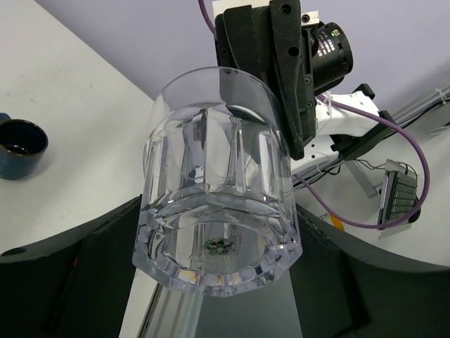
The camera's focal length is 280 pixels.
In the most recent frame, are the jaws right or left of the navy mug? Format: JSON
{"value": "right"}
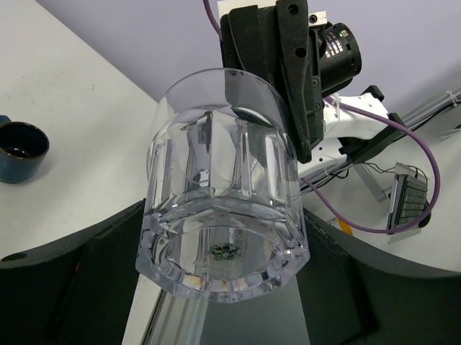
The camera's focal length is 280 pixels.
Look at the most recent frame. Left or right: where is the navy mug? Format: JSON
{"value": "left"}
